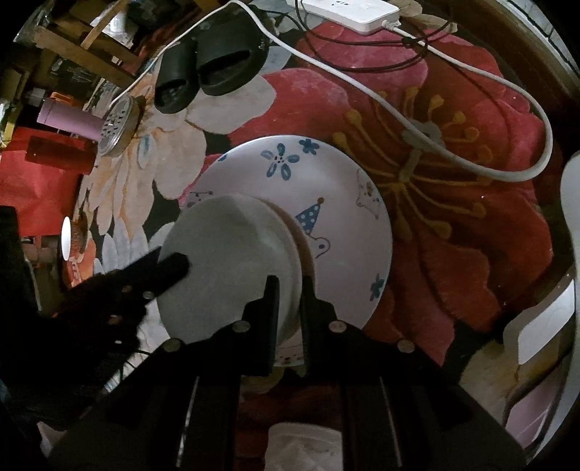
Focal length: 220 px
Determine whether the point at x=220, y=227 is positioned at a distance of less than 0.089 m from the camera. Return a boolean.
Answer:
false
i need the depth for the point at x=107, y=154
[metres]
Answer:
Approximately 0.325 m.
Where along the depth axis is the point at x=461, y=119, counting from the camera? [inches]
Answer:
It's roughly 6.4 in from the lens.
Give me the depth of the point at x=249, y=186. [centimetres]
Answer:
It's about 20.4 cm away.
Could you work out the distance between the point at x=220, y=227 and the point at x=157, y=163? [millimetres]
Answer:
I'd say 236 mm.
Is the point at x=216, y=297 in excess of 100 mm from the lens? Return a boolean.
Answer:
true
